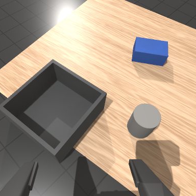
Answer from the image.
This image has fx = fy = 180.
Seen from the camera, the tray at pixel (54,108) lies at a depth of 26.5 centimeters.
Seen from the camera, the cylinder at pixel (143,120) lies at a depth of 22.4 centimeters.
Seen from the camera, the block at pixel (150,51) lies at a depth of 30.5 centimeters.
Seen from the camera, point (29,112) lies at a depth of 26.0 centimeters.
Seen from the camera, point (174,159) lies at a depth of 24.2 centimeters.
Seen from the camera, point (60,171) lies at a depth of 22.5 centimeters.
